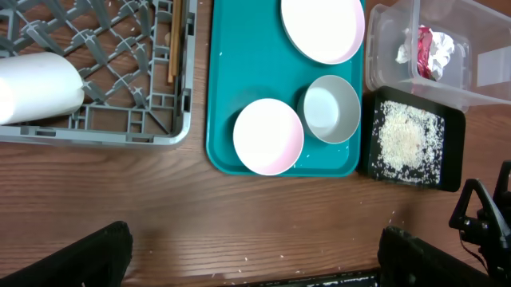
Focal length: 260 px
In the left-right direction, the white cup at (36, 88) is displaced from the claw by 22 centimetres left.
